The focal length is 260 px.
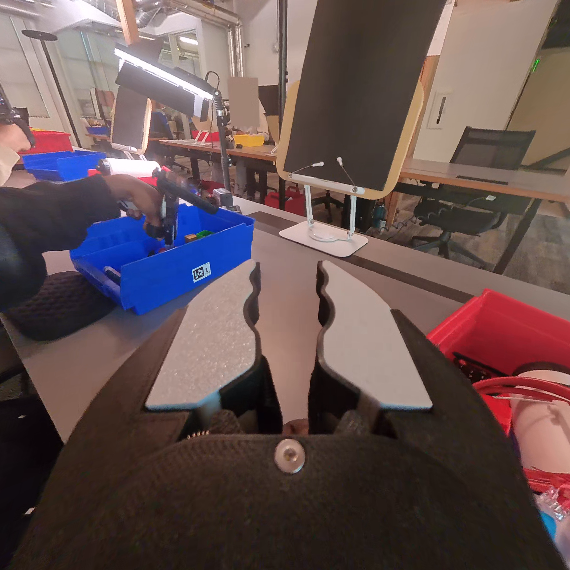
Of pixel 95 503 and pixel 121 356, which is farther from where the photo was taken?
pixel 121 356

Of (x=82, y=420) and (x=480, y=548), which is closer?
(x=480, y=548)

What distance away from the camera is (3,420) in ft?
1.036

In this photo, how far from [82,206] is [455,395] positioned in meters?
0.532

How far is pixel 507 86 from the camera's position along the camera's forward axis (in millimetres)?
4733

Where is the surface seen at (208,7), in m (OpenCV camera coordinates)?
(-1.286, -4.697, 4.230)

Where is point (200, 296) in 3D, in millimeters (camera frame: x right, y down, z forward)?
(-33, 4, 100)

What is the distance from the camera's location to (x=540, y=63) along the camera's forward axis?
14.377 feet

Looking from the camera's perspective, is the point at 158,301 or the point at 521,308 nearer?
the point at 521,308

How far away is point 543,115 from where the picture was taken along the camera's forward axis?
439.9cm

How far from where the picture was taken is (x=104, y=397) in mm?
65

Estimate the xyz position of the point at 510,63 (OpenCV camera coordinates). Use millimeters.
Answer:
(4224, -4150, 4593)

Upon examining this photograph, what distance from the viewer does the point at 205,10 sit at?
4224 millimetres

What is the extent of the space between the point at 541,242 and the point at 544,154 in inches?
127.05

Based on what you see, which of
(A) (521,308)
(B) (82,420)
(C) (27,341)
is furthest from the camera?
(C) (27,341)

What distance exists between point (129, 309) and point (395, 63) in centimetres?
68.5

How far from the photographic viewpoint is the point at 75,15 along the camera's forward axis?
448.2cm

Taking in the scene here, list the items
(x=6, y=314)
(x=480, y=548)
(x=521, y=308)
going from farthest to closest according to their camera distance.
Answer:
(x=6, y=314) > (x=521, y=308) > (x=480, y=548)

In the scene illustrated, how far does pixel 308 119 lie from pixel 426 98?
2403 mm

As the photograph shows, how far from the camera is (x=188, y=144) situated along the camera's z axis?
108.52 inches

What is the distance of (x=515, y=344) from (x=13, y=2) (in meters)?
7.894

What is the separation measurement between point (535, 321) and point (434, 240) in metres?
2.111

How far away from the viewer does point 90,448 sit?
56 mm
